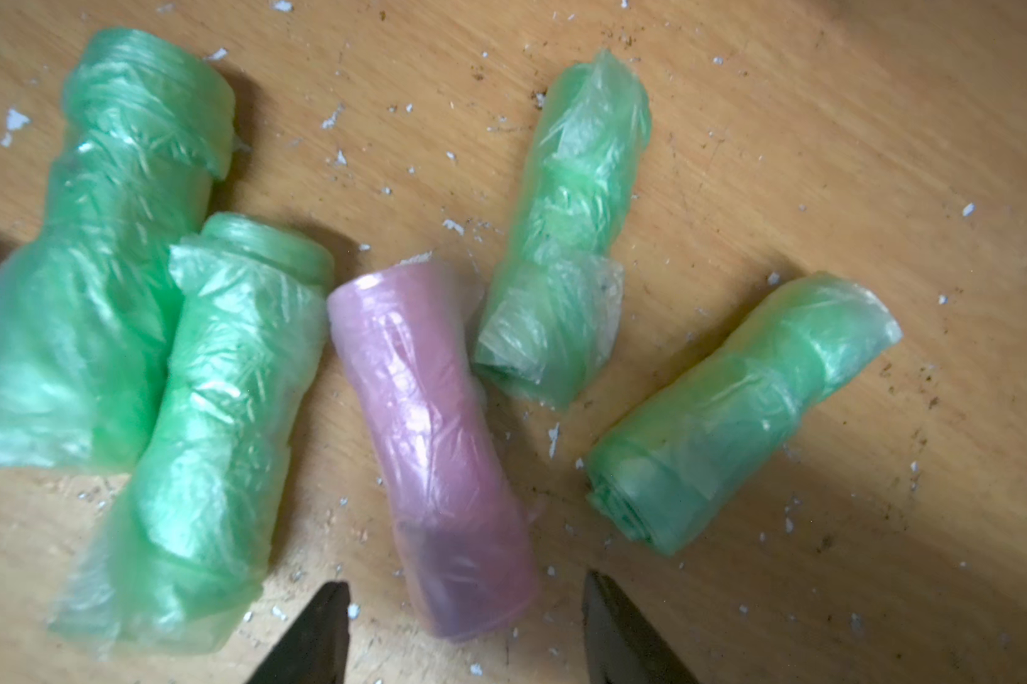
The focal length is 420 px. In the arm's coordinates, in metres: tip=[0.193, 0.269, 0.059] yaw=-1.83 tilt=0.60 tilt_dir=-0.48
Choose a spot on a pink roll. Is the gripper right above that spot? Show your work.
Pink roll: pixel (463, 544)
Spot straight below the gripper: (447, 569)
Gap right in the image ≈ 0.004 m
Gap up in the image ≈ 0.006 m
Image right, in the arm's axes = (cos(yaw), sin(yaw)) = (cos(-1.83), sin(-1.83)) = (-0.256, -0.967)
Image up, in the arm's axes = (-sin(yaw), cos(yaw)) = (0.967, -0.256)
Move = gap right × image right + gap up × image up = 0.004 × (-0.256, -0.967) + 0.006 × (0.967, -0.256) = (0.005, -0.005) m
Goal = tip + move = (0.193, 0.269) + (0.005, -0.005) = (0.198, 0.264) m
Length of the move = √(0.005² + (-0.005)²) = 0.007 m
Lined up (within 0.02 m)? 0.007 < 0.02, so yes
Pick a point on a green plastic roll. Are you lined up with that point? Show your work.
Green plastic roll: pixel (672, 461)
Spot straight below the gripper: (447, 569)
Gap right in the image ≈ 0.070 m
Gap up in the image ≈ 0.027 m
Image right, in the arm's axes = (cos(yaw), sin(yaw)) = (cos(-1.83), sin(-1.83)) = (-0.256, -0.967)
Image up, in the arm's axes = (-sin(yaw), cos(yaw)) = (0.967, -0.256)
Move = gap right × image right + gap up × image up = 0.070 × (-0.256, -0.967) + 0.027 × (0.967, -0.256) = (0.008, -0.075) m
Goal = tip + move = (0.193, 0.269) + (0.008, -0.075) = (0.201, 0.194) m
Length of the move = √(0.008² + (-0.075)²) = 0.075 m
Lined up (within 0.02 m)? 0.075 ≥ 0.02, so no
